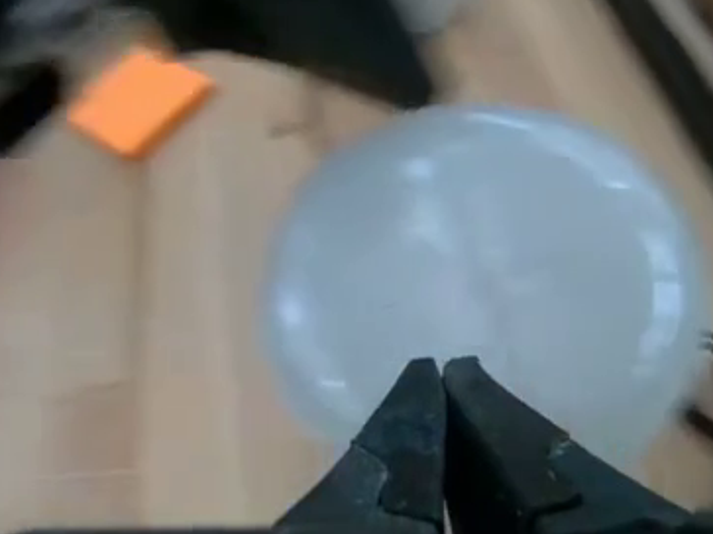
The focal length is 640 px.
measured distance the spot at 195,28 to the spot at 385,252 (centimetres)	8.5
measured distance the spot at 167,211 to the spot at 545,269 (centimetres)	26.6
measured distance the spot at 55,342 to the spot at 344,360 (centimetres)	24.2
camera proximity the spot at 545,269 vs the spot at 55,342	spot at 545,269
